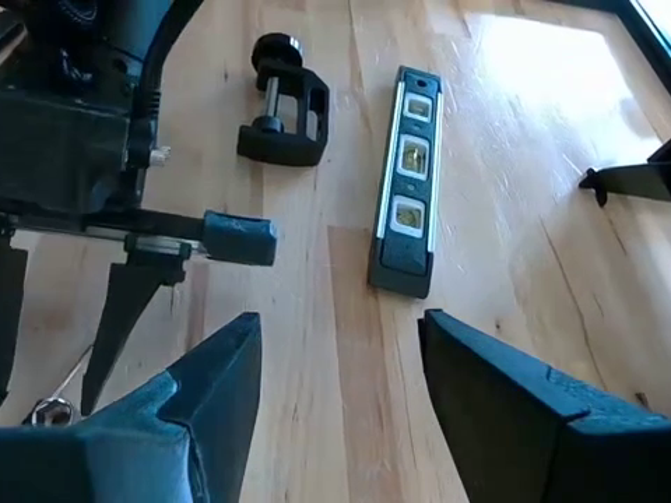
From the camera, the spot at (501, 333) is more distant than the spot at (44, 37) by 142 millimeters.
The vector from the spot at (137, 57) to the spot at (501, 333) has a length of 261 millimeters.
From the look of it, the spot at (411, 315) is 292 millimeters from the camera.
The spot at (622, 143) has a depth from the camera of 451 millimeters.
From where the picture was taken, the spot at (646, 199) is about 414 millimeters away.
The distance between the lens and the spot at (531, 210) is 371 millimeters.
The spot at (411, 315) and the spot at (531, 210) are 152 millimeters apart.
